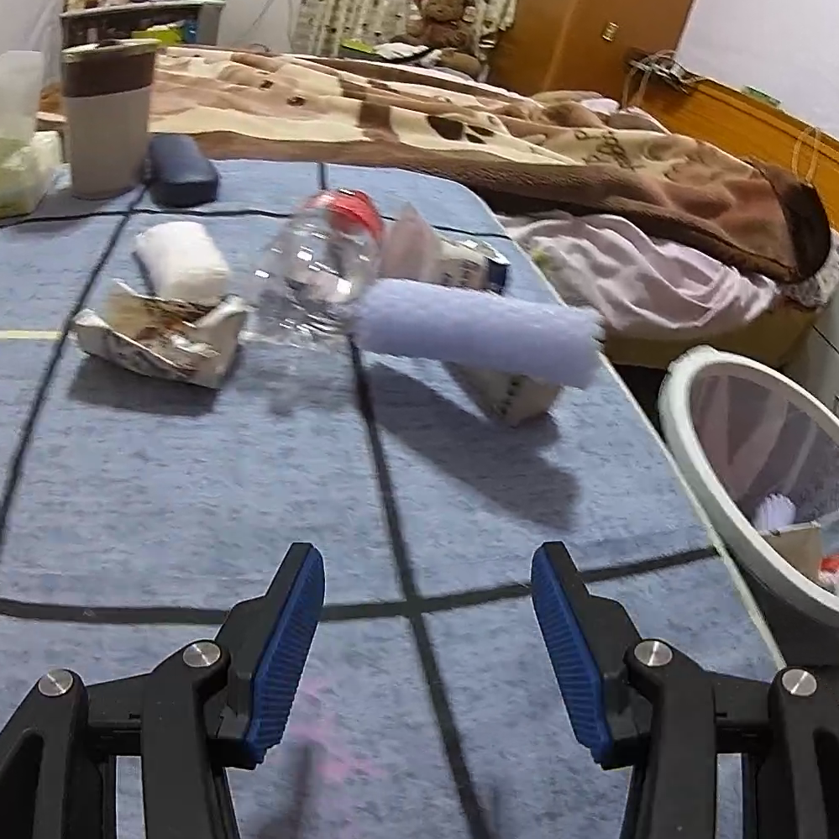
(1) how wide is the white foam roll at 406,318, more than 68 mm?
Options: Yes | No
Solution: No
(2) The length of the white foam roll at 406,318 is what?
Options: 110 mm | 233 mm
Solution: 110 mm
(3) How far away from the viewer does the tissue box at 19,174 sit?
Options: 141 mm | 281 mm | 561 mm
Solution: 281 mm
